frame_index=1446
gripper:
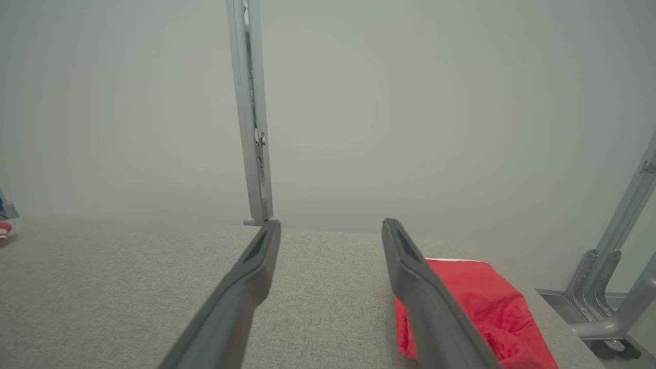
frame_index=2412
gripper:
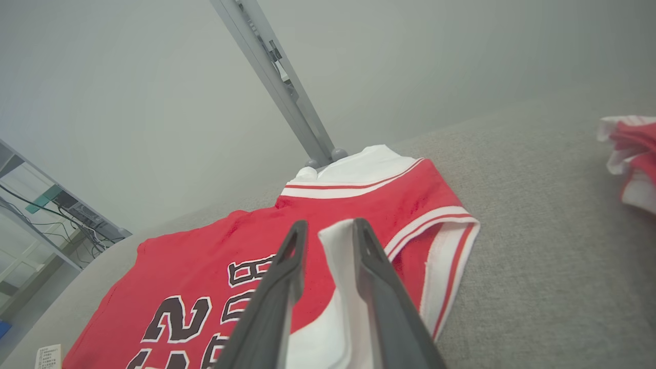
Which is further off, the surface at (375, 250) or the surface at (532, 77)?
surface at (532, 77)
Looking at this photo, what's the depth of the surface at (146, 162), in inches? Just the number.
29.8
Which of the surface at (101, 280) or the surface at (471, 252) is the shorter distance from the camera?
surface at (471, 252)
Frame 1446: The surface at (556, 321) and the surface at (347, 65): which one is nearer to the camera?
surface at (556, 321)
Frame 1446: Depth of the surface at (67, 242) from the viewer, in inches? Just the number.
16.3
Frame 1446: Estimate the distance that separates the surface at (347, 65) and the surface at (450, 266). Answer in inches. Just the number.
20.2
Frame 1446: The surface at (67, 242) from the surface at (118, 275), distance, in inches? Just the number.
7.0
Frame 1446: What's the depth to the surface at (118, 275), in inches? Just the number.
13.2
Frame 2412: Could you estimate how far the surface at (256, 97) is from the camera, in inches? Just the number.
21.9
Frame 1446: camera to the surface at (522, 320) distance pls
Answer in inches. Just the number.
10.2
